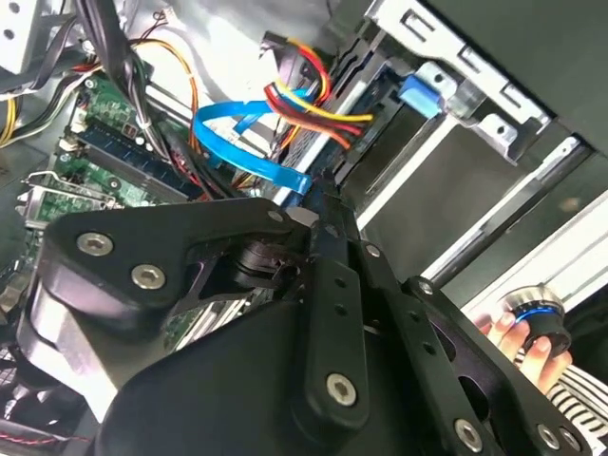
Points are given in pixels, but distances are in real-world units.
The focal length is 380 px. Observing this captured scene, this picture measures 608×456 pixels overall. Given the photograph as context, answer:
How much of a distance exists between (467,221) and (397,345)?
0.117 m

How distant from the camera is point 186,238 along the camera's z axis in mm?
85

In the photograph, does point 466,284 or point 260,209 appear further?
point 466,284

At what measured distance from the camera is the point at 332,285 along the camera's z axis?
0.088 metres

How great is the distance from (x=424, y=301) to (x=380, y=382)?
40 mm

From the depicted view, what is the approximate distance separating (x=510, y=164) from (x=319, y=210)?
103 millimetres

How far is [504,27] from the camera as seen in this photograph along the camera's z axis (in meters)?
0.122

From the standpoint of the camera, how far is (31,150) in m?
0.320

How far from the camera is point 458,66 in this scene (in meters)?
0.133

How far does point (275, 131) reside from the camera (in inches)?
11.88

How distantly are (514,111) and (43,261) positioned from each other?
6.11 inches

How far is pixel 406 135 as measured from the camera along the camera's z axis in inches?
6.46

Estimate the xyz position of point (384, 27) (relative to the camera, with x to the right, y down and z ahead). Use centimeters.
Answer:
(2.8, -6.8, 12.7)

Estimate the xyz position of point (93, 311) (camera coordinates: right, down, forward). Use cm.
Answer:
(-3.7, 1.5, 6.6)

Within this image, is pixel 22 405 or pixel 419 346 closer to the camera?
pixel 419 346

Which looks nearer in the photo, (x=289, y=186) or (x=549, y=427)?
(x=549, y=427)

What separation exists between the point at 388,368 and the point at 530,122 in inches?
4.76

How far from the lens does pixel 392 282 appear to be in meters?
0.114

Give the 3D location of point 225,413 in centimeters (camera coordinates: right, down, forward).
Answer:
(-1.2, 2.9, 5.8)

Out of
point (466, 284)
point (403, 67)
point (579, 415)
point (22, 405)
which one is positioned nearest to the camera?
point (403, 67)

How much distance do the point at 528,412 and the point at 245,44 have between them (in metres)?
0.284

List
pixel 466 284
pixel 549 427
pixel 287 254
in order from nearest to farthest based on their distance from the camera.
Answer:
pixel 549 427 → pixel 287 254 → pixel 466 284

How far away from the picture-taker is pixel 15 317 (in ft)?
1.114
